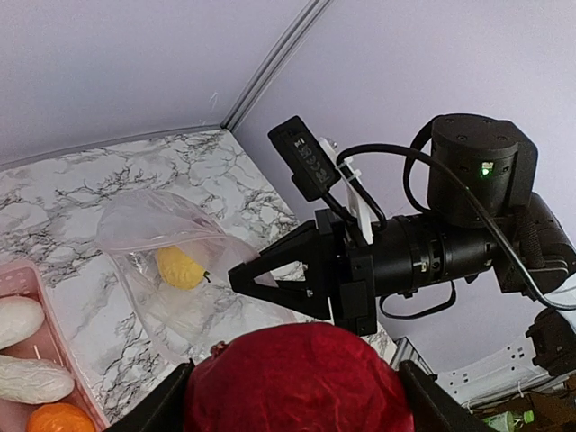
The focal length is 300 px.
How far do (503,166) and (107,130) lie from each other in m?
0.615

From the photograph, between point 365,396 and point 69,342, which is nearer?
point 365,396

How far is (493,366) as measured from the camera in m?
0.368

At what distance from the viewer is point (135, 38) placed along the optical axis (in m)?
0.376

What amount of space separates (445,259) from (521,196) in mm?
69

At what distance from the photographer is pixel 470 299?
0.593 m

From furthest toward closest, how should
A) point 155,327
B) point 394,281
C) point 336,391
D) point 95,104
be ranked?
1. point 95,104
2. point 155,327
3. point 394,281
4. point 336,391

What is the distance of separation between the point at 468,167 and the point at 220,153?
0.609 metres

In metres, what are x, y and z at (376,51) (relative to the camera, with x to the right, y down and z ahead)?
(0.171, -0.351, 0.544)

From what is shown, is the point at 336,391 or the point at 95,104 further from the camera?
the point at 95,104

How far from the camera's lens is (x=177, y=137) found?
62.6cm

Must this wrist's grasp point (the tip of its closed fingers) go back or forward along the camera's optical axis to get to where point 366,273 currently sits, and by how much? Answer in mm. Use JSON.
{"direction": "forward", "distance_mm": 81}

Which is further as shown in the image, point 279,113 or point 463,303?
point 279,113

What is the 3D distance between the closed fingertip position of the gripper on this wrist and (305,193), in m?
0.126

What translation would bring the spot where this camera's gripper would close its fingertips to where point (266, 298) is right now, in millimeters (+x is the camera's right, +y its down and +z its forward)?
(-22, 5, 134)

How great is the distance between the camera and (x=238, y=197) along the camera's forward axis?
0.640m

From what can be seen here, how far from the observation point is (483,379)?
36.9 cm

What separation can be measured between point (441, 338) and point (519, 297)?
8.68 inches

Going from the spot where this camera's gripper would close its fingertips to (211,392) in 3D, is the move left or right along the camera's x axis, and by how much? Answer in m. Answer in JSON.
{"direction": "left", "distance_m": 0.023}

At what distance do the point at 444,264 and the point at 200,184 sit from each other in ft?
1.655

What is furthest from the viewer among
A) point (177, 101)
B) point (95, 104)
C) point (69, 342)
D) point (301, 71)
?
point (301, 71)

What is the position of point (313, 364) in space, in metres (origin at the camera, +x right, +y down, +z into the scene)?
(0.005, 0.039, 0.076)

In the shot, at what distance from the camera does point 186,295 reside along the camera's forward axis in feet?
1.442

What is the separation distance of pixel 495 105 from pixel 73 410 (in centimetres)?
77.0

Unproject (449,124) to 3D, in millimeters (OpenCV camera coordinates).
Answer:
(96, -60, 165)

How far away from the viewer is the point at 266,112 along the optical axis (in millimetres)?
726

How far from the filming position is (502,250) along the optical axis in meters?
0.188
